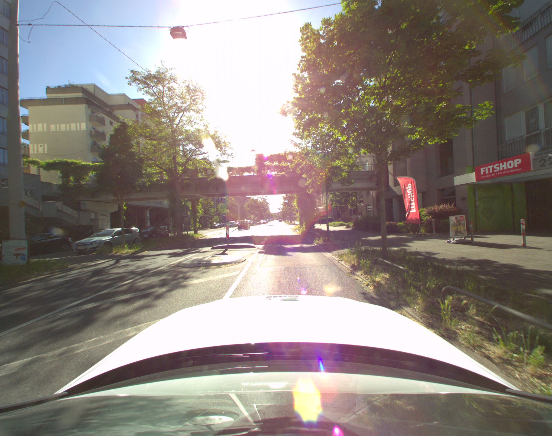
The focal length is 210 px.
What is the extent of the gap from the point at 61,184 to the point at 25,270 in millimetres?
21615

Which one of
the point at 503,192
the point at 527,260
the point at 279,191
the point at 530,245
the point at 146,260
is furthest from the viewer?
the point at 279,191

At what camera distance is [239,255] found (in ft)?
29.1

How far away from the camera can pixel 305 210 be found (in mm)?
21504

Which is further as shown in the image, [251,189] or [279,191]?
[279,191]

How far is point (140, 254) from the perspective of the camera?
1134 cm

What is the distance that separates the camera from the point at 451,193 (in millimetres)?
15801

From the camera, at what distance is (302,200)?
73.1 feet

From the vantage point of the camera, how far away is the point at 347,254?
7256 millimetres

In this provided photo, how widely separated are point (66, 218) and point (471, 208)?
31082mm

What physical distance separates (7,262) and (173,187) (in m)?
14.9

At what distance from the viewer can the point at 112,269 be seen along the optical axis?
7.37 m

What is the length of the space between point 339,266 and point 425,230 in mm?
8749

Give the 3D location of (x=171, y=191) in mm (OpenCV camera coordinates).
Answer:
(-11193, -2577, 21414)

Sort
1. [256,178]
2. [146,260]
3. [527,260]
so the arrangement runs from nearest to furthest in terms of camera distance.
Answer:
[527,260] → [146,260] → [256,178]

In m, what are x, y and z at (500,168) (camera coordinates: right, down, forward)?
(9.64, -2.06, 9.01)

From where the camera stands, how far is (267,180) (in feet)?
71.5

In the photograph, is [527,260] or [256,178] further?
[256,178]

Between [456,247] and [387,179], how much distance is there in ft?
51.4

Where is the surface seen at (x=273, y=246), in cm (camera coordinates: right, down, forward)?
(-37, 163, 1150)

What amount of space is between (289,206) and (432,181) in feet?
131

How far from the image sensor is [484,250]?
264 inches

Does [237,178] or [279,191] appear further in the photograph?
[279,191]
